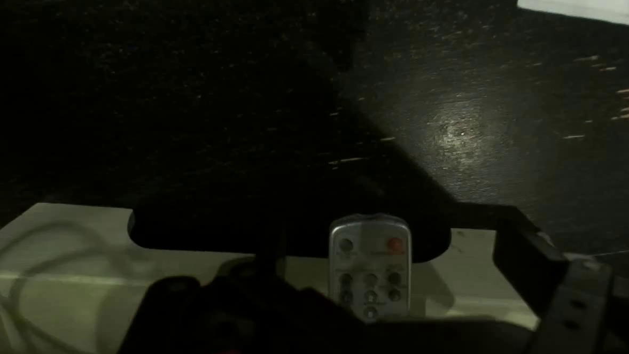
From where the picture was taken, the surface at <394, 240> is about 21.4 cm away.
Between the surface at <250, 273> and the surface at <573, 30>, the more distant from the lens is the surface at <573, 30>.
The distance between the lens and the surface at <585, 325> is 8.4 cm.
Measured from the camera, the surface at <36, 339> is 26.3 cm away.
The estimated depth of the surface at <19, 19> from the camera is 26.1 cm.
